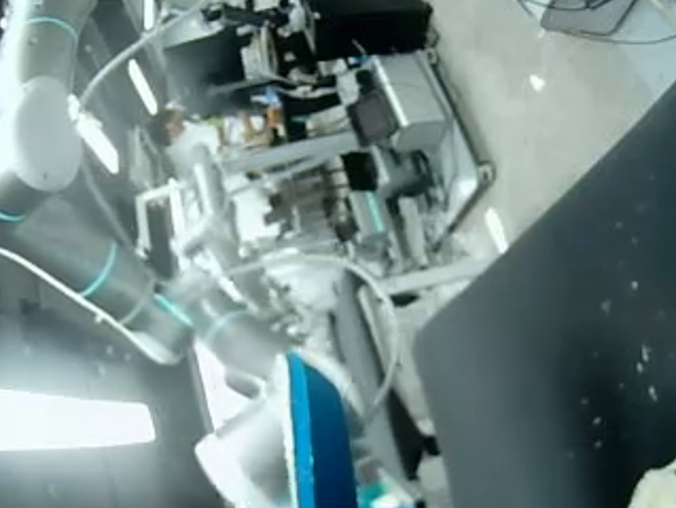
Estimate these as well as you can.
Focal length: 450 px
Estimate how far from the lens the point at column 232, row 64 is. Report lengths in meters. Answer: 2.04 metres.
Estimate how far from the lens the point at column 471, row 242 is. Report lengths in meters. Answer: 2.13 metres.
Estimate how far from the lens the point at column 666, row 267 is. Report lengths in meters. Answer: 0.17 metres.
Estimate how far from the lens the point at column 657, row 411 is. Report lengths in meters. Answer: 0.18 metres.
